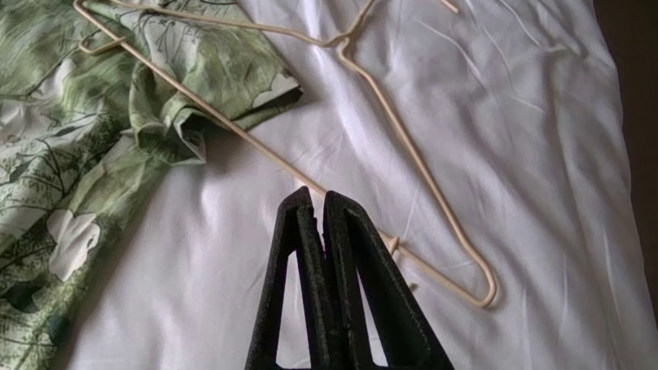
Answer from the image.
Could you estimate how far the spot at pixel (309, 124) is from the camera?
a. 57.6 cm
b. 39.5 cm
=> b
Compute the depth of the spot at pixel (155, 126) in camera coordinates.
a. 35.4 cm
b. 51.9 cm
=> a
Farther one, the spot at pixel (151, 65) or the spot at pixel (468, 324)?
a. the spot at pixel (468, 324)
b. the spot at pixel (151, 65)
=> b
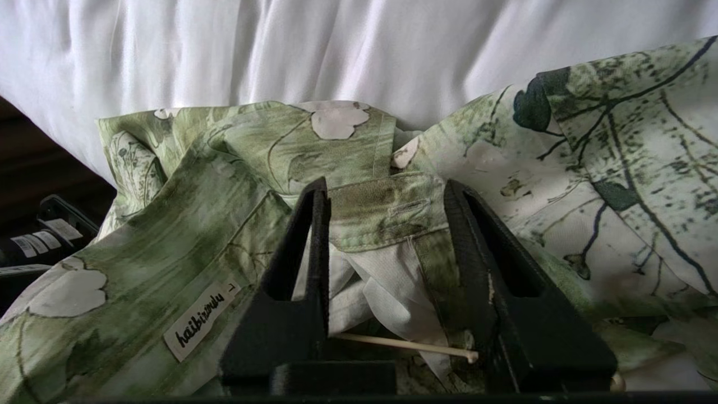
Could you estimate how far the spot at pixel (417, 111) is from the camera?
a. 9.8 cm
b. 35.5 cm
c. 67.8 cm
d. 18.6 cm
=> d
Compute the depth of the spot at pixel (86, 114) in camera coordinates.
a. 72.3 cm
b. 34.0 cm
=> b
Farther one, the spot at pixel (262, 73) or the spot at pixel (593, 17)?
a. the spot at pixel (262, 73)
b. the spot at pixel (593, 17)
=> a
